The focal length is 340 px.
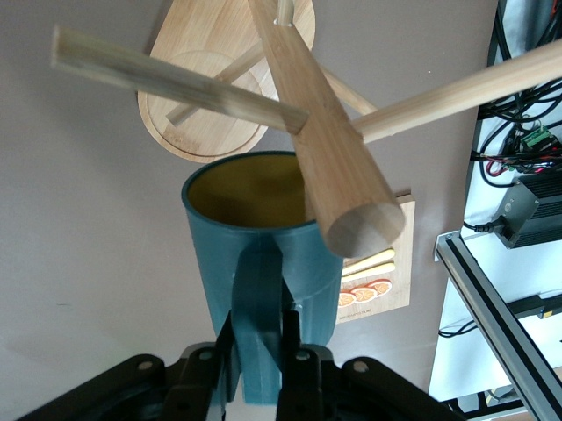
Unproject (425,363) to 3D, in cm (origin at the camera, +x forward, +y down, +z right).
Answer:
(106.5, 47.1, 44.6)

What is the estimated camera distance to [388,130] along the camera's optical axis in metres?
0.115

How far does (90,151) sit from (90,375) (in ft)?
2.048

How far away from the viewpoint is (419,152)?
1.503 feet

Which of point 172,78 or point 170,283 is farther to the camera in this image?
point 170,283

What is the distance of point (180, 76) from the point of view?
9.4 centimetres

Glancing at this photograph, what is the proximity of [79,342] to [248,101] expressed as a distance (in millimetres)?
732

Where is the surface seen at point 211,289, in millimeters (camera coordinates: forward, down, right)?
(155, 35, -33)

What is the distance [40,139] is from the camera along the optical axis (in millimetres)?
362

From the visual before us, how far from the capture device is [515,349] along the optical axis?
458 mm

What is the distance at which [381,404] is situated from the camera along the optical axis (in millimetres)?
95

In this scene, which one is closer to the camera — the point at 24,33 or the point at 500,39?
the point at 24,33

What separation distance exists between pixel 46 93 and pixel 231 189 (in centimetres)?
26.8

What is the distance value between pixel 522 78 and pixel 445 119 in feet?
1.209

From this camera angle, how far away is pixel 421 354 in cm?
100.4

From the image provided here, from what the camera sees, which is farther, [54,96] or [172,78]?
[54,96]

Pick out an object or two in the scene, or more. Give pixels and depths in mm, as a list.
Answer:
- cup [263, 246]: 129 mm

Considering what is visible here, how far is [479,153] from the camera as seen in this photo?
0.484m
